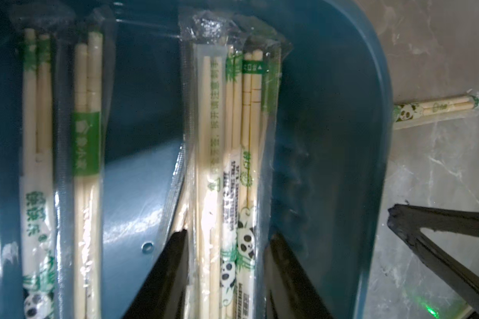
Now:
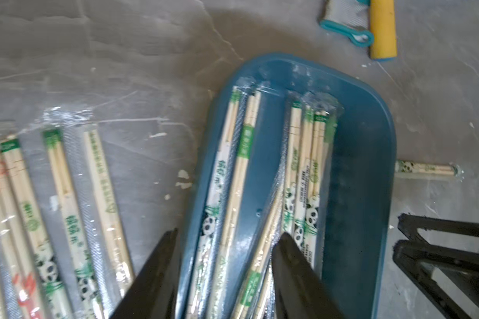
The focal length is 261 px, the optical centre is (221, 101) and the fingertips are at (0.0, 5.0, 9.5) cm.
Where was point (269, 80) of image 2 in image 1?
out of view
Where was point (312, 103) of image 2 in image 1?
[235, 39]
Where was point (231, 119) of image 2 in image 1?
[39, 103]
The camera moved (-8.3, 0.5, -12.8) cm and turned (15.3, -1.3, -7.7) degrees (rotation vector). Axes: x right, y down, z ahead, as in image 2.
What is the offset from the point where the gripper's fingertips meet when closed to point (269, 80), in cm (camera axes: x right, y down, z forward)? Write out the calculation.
Match in image 1: out of view, so can't triangulate
Estimated depth ≈ 23.3 cm
Right of the camera ≈ 4.3 cm
Down from the camera ≈ -1.7 cm
Offset = (right, down, depth) - fingertips = (4.3, -1.7, 23.3) - (0.0, 5.0, 9.5) = (4.3, -6.7, 13.8) cm
Is that point where the fingertips would close? no
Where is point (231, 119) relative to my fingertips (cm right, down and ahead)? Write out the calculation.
Match in image 1: (39, 103)
Lens distortion: small
With the camera's turn undone = (39, 103) rotated by (-15.3, 1.3, 7.7) degrees = (40, 149)
Parallax in x = 40 - 231 = -191 px
Pixels from centre = 40 - 221 = -181 px
Depth = (focal length * move right - pixels from centre * move ahead) / parallax = (261 * (-8.3) - (-181) * (-12.8)) / (-191) = (-2166.3 - 2316.8) / (-191) = -4483.1 / (-191) = 23.5 cm
Right of the camera = (x - centre x) * depth / focal length = (231 - 221) * 23.5 / 261 = 0.9 cm
Down from the camera = (y - centre y) * depth / focal length = (119 - 101) * 23.5 / 261 = 1.6 cm
Offset = (right, down, depth) - fingertips = (0.9, 1.6, 23.5) - (0.0, 5.0, 9.5) = (0.9, -3.4, 14.0) cm
Is that point where the fingertips would close? no
